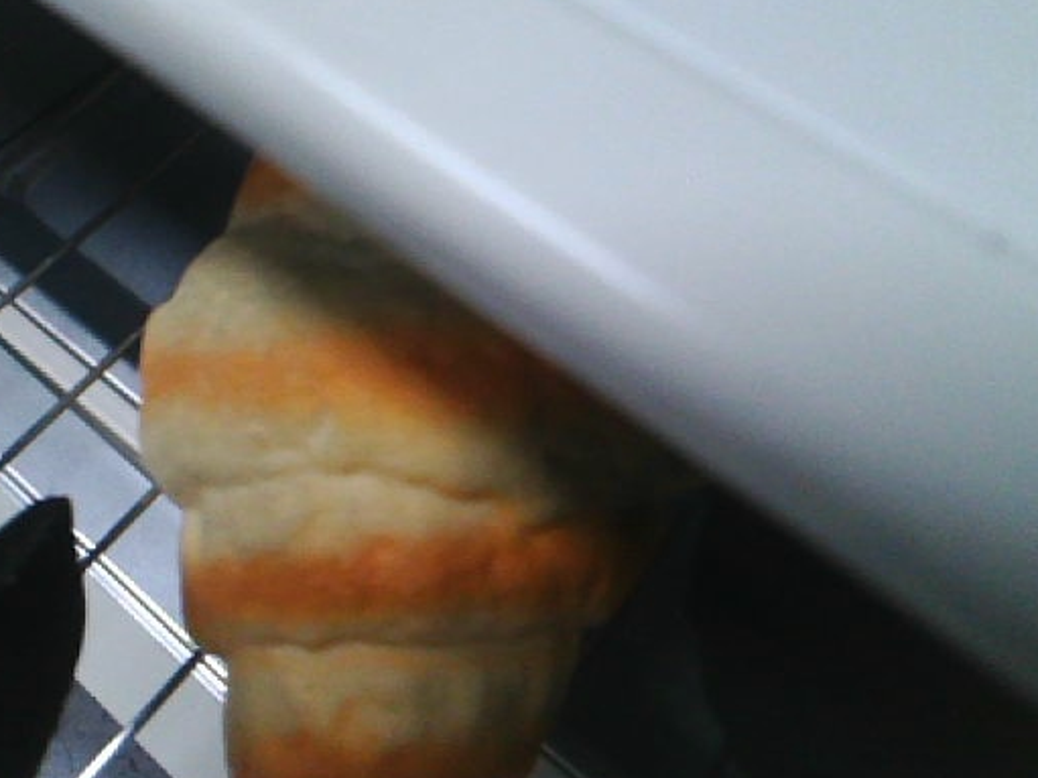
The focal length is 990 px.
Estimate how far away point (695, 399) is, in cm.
6.6
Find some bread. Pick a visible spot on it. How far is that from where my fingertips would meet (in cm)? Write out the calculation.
Where the fingertips would meet: at (407, 563), depth ~ 11.7 cm
Bread: at (415, 506), depth ~ 11.1 cm
Forward = object depth - fingertip depth = 11.1 - 11.7 = -0.6 cm
Right of the fingertips ~ 0.1 cm
Down from the fingertips ~ -0.8 cm
Distance = sqrt(forward**2 + right**2 + down**2) = sqrt((-0.6)**2 + 0.1**2 + (-0.8)**2) = 1.0 cm
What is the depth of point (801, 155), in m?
0.066
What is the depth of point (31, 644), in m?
0.110
